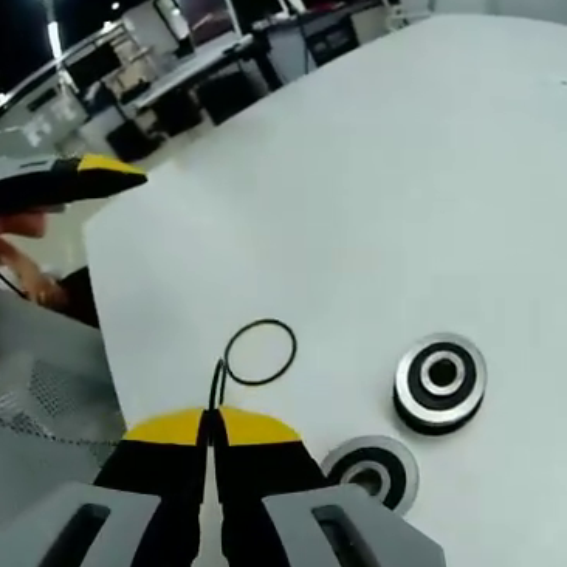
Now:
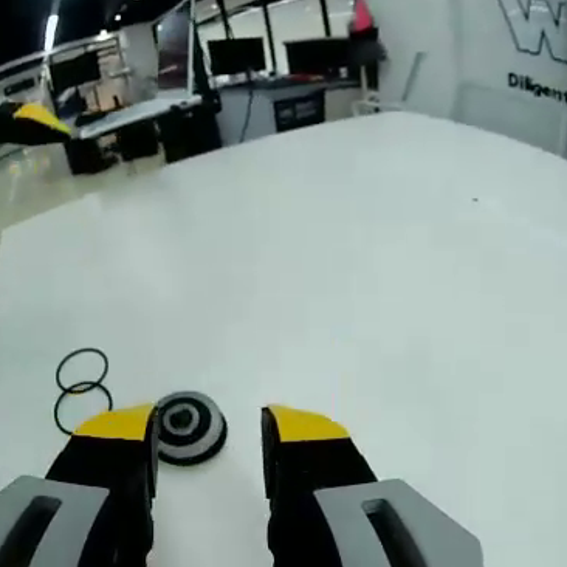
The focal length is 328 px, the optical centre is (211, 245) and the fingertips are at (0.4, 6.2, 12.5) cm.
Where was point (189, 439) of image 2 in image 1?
[455, 398]
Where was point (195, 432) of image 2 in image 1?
[462, 390]
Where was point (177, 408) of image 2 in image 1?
[432, 358]
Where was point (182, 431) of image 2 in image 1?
[443, 389]
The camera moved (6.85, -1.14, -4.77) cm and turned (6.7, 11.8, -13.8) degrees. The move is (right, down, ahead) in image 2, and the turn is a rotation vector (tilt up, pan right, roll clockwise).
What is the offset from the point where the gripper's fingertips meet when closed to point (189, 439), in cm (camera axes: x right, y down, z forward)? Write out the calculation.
Same point in image 1: (455, 398)
Lens distortion: too large to triangulate
Depth by eye ≈ 14.5 cm
Right of the camera ≈ -1.1 cm
Down from the camera ≈ 9.8 cm
Offset = (right, down, depth) - fingertips = (-1.1, 9.8, 14.5) - (0.4, 6.2, 12.5) = (-1.5, 3.6, 2.0) cm
Would the fingertips close on that exact spot? no
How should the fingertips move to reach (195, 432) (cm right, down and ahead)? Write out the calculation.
Same point in image 1: (462, 390)
Lens distortion: too large to triangulate
Depth by eye ≈ 14.7 cm
Right of the camera ≈ -0.8 cm
Down from the camera ≈ 9.5 cm
Offset = (right, down, depth) - fingertips = (-0.8, 9.5, 14.7) - (0.4, 6.2, 12.5) = (-1.2, 3.3, 2.2) cm
Would the fingertips close on that exact spot? no
